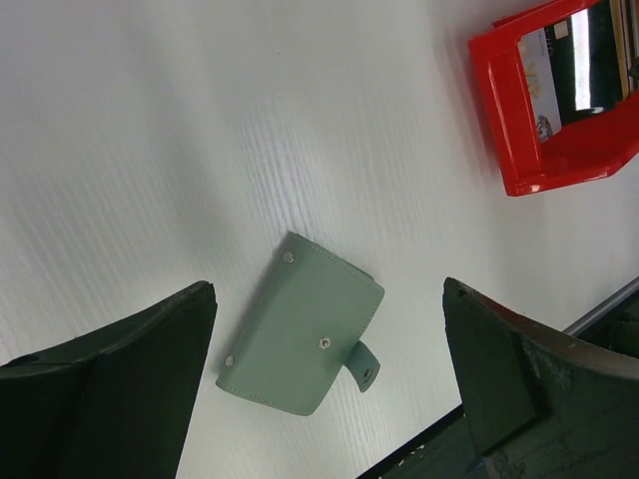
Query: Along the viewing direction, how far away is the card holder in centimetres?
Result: Approximately 25.3 cm
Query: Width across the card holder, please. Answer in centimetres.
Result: Approximately 9.0 cm
